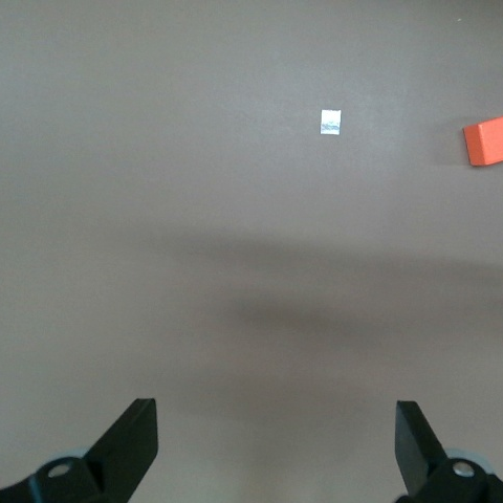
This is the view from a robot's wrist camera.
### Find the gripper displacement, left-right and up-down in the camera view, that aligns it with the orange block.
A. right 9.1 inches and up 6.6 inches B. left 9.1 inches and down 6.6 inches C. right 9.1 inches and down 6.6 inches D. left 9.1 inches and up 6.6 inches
A

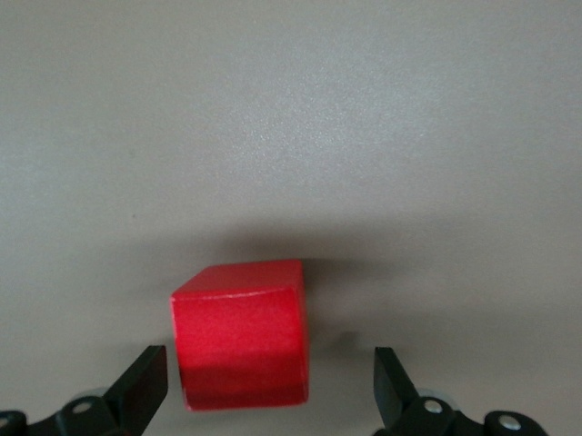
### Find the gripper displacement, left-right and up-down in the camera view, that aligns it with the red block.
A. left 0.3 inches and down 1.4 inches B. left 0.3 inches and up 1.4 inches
B

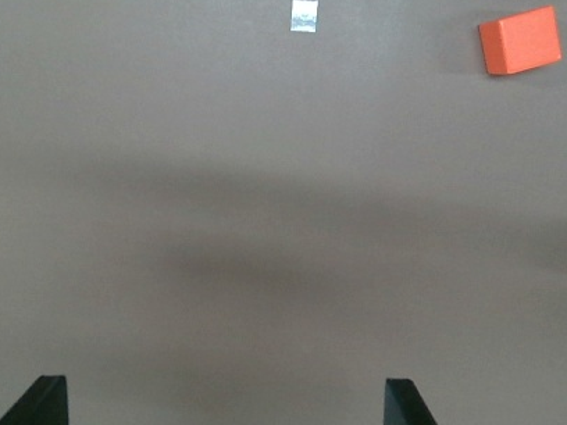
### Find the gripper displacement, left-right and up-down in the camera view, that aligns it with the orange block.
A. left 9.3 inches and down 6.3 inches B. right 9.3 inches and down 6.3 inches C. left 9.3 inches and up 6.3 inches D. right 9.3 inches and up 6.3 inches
D

